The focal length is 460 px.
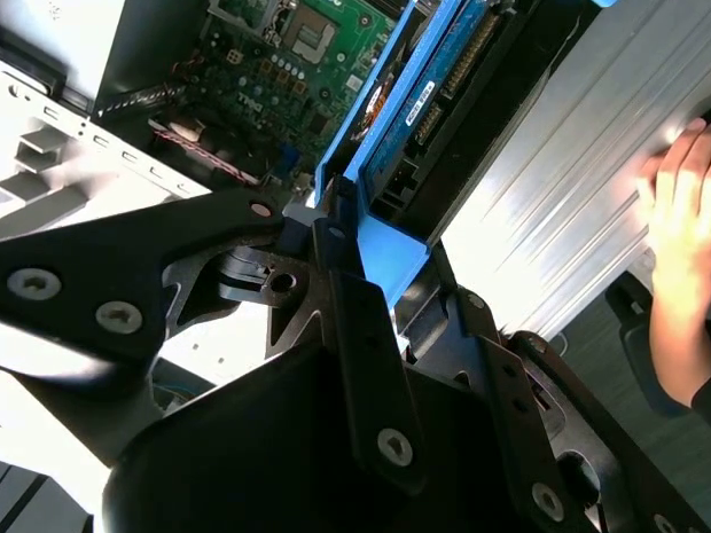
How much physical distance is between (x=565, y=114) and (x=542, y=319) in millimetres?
246

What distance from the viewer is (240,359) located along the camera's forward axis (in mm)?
634

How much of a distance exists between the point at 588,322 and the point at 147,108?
4.867 ft

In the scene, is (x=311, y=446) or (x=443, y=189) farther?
(x=443, y=189)

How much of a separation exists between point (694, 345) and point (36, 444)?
69.0 cm

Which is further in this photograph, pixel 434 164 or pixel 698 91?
pixel 698 91

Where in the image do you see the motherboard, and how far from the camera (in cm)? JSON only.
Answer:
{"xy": [298, 34], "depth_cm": 41.6}

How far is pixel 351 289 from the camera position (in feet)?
0.311

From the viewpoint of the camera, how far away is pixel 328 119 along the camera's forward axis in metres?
0.451

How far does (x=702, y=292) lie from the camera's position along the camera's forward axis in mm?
490

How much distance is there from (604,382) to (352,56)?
62.76 inches

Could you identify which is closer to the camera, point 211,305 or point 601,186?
point 211,305

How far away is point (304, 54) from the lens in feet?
1.388

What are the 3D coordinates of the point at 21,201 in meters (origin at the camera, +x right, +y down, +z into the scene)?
(-0.367, -0.072, 0.491)

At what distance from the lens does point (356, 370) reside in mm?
76

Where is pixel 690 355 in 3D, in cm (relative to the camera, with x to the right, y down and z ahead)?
(43.0, 11.5, 57.8)

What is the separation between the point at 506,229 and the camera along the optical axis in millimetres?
509

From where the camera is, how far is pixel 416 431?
72mm
